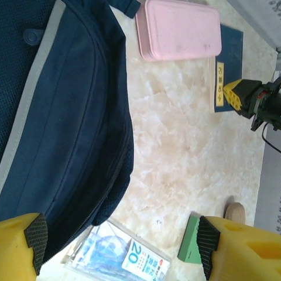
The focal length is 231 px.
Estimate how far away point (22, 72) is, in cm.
19.7
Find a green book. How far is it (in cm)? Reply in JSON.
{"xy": [189, 240], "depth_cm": 46.7}
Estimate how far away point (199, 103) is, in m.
0.474
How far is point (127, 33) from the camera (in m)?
0.348
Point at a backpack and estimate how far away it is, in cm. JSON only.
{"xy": [43, 117], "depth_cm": 20.9}
